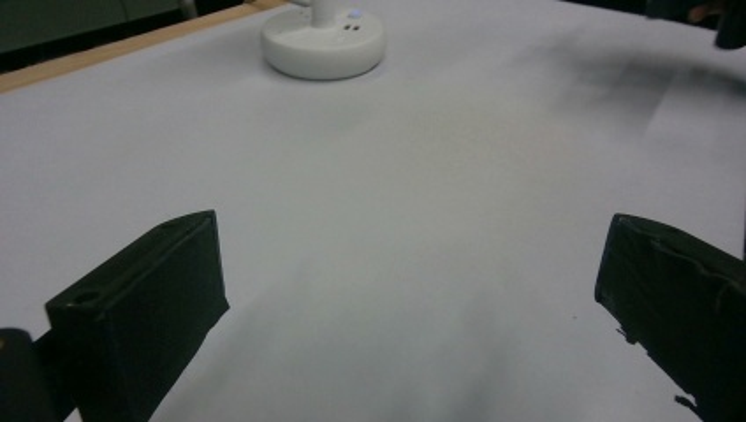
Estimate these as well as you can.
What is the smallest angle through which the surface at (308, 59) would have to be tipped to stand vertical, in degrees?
6
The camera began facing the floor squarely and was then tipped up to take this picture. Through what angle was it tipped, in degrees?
46
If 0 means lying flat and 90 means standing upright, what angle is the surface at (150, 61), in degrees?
0
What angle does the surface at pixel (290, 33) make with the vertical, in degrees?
88
